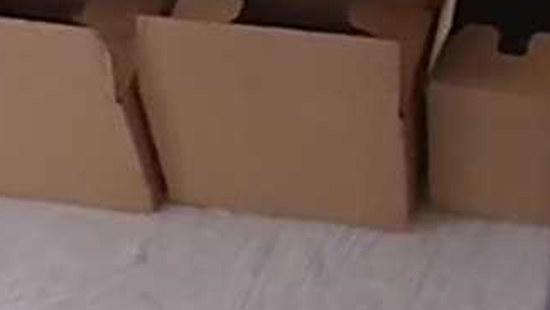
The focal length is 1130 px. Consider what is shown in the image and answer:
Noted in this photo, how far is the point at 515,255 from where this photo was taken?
980 mm

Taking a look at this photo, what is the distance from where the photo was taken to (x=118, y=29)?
104.6cm

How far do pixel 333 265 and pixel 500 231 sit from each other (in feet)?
0.500

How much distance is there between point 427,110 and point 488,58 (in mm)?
68

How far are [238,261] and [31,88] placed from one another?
237 mm

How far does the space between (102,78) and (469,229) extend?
13.56 inches

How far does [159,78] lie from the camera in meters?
0.946

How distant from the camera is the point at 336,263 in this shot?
1.014 meters

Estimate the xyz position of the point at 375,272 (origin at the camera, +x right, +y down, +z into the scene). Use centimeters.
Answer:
(8.9, 10.4, 99.6)

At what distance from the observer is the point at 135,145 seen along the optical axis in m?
1.006

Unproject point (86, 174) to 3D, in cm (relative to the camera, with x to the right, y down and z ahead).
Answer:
(-17.3, 1.8, 105.9)

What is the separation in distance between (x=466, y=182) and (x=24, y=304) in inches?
16.05

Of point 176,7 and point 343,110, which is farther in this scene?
point 176,7

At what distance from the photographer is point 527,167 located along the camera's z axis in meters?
0.934

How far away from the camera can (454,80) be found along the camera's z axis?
91.4 centimetres

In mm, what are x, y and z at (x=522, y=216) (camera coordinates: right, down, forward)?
(217, 54, 974)

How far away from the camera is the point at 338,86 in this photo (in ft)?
2.966

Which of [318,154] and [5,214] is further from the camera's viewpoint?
[5,214]

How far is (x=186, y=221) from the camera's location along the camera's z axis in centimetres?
105.4

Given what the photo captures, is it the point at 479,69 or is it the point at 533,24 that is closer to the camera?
the point at 479,69

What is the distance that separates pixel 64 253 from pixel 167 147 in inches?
5.66
